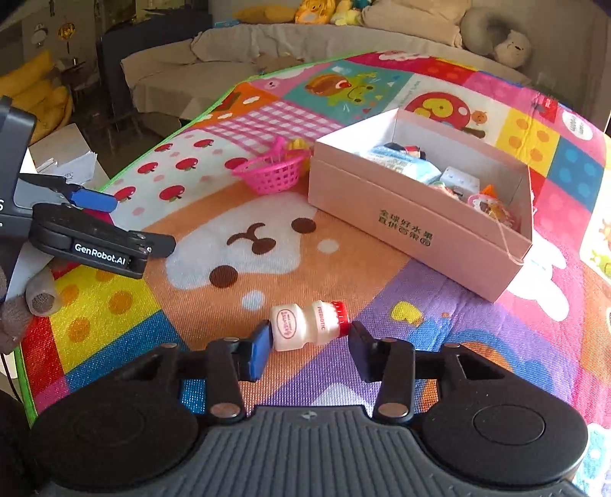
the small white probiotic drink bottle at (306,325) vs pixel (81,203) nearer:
the small white probiotic drink bottle at (306,325)
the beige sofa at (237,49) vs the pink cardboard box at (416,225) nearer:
the pink cardboard box
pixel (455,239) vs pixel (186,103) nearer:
pixel (455,239)
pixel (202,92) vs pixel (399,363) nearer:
pixel (399,363)
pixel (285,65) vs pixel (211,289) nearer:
pixel (211,289)
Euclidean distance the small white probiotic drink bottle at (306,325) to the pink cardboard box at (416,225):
0.13 m
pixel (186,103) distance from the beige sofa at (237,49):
0.78 m
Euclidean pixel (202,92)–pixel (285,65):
0.44 m
